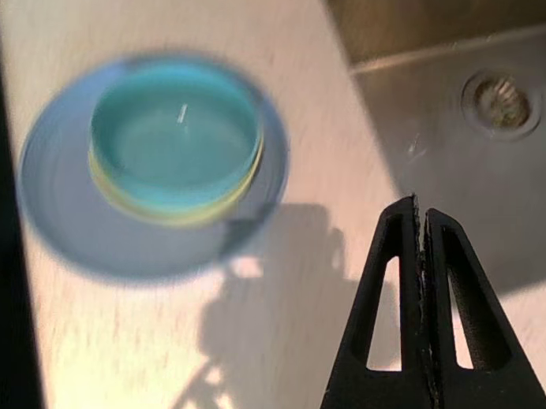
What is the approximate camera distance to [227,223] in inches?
15.85

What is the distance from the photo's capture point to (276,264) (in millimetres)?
396

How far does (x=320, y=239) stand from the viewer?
1.316ft

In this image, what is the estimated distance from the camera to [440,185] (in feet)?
2.200

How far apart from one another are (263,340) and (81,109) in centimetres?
23.0

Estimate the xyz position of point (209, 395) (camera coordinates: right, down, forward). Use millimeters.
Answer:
(-43, 132, 361)

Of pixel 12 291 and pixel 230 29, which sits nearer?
pixel 12 291

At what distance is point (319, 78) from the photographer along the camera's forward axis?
46.6 centimetres

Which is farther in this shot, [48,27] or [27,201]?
[48,27]

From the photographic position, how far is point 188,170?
1.348 ft

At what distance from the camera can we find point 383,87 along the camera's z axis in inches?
28.92

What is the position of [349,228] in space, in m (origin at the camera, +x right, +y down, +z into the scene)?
(0.061, 0.019, 0.404)

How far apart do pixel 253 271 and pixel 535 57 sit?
60.1 centimetres

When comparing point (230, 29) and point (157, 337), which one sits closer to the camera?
point (157, 337)

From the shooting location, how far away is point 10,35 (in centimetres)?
49.1

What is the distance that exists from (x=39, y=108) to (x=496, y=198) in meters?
0.525

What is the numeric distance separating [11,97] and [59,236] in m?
0.139

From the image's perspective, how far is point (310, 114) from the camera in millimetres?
450

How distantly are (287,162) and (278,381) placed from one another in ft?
0.561

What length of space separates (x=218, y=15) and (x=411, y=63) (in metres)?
0.354

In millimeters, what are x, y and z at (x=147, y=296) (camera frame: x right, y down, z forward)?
(-88, 68, 393)
